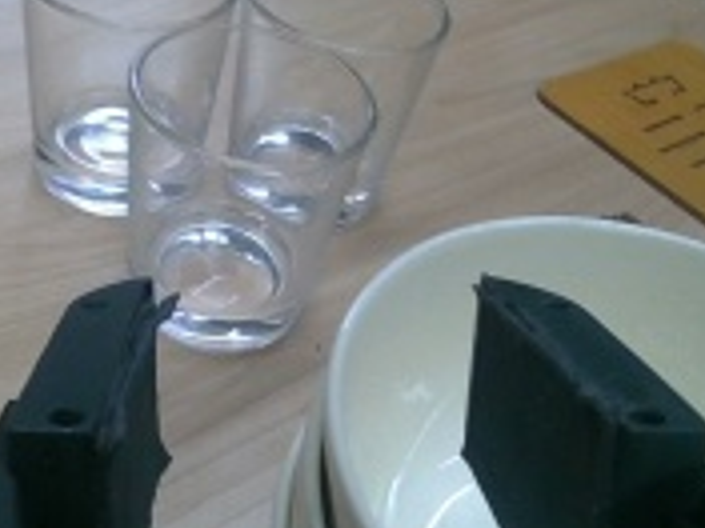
From the camera's viewpoint, the closer of pixel (638,130) and pixel (186,210) is pixel (186,210).
In this image, the depth of pixel (326,322) is roughly 31.3 centimeters.
Checking pixel (266,322) against pixel (582,286), the farther from the camera turns out to be pixel (266,322).
The distance between the lens and pixel (238,402) is 27.8 centimeters.
Along the camera's viewing axis, pixel (350,174) is 25.5 centimeters out.
